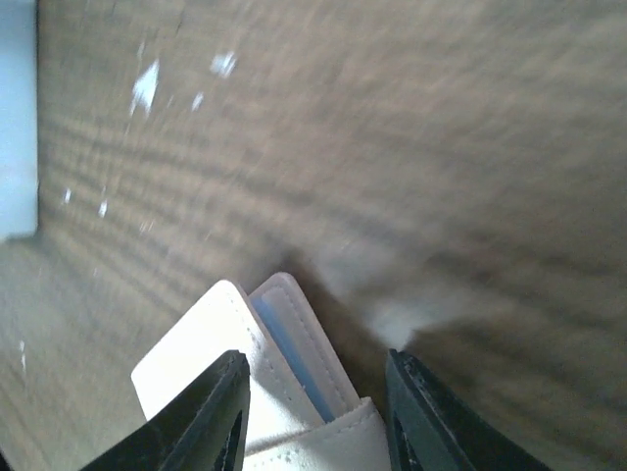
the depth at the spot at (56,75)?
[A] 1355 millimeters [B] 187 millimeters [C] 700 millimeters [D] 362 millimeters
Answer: [B] 187 millimeters
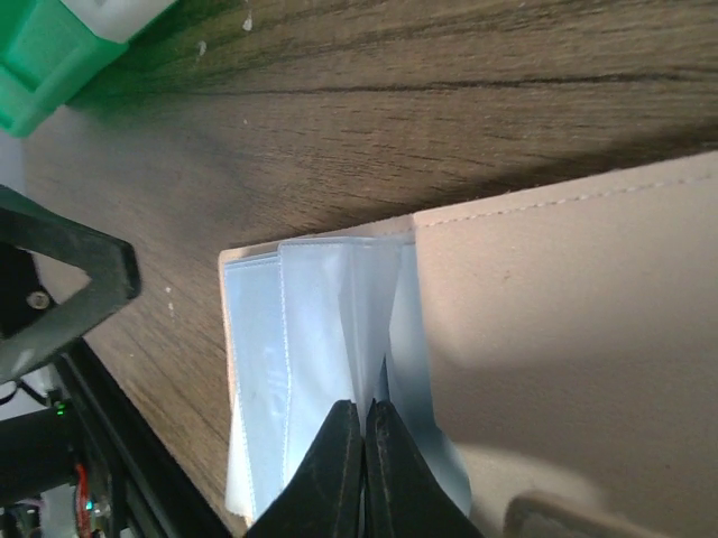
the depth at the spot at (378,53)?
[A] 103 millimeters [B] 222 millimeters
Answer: [A] 103 millimeters
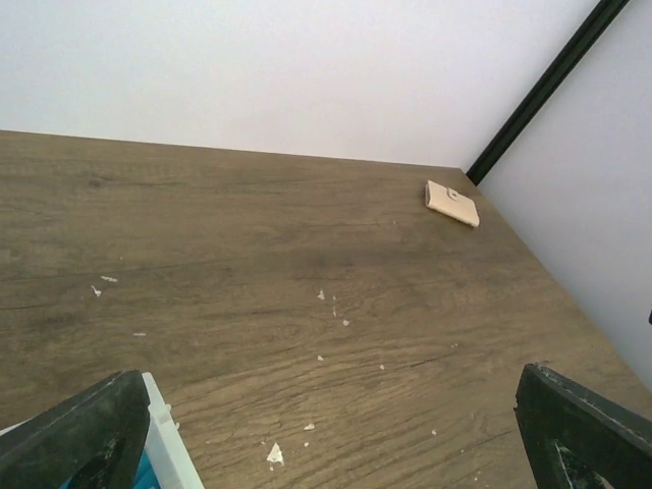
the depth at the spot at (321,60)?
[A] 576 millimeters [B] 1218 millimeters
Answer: [A] 576 millimeters
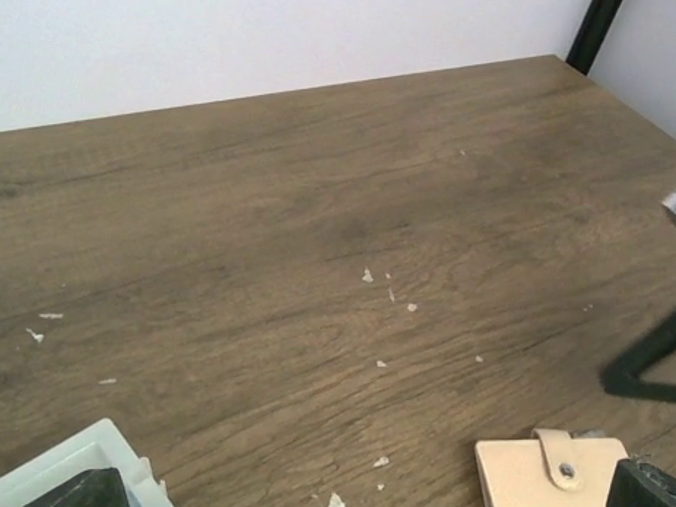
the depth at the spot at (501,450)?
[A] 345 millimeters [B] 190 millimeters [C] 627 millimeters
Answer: [A] 345 millimeters
